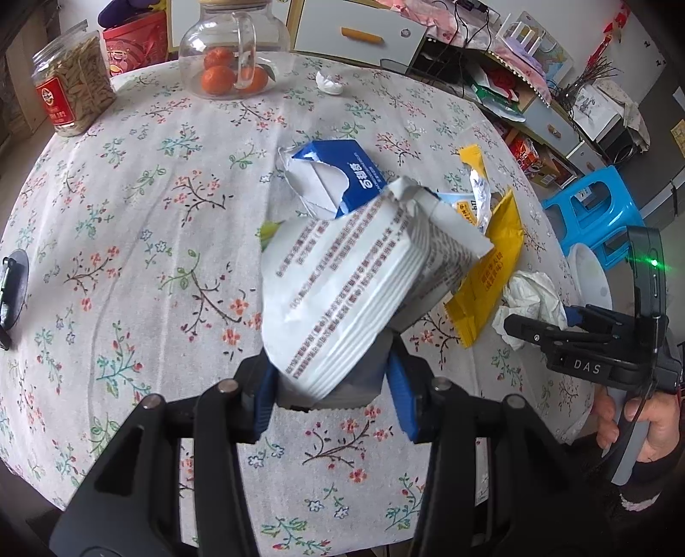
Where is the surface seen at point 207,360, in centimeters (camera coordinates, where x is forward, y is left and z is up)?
(13.9, 7.5, -5.5)

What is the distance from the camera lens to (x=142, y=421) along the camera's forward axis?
5.2 cm

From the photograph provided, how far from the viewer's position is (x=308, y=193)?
207mm

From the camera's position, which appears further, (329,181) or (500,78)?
(500,78)

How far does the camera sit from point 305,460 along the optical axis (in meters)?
0.128

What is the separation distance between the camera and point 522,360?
196mm

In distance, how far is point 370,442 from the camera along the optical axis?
142 mm

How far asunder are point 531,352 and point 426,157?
0.245 m

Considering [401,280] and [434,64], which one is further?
[434,64]

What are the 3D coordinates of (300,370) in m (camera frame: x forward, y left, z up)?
(0.083, 0.011, -0.034)

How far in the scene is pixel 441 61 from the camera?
2.007ft

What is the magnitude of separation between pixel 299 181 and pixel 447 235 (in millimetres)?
154

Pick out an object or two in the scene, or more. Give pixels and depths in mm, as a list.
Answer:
- white printed wrapper (355, 291): 78 mm

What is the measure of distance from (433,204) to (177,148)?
0.754 feet

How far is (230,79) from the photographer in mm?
211

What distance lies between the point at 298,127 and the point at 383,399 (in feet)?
0.829

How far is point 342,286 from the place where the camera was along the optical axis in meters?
0.079

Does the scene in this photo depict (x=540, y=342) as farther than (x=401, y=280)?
Yes
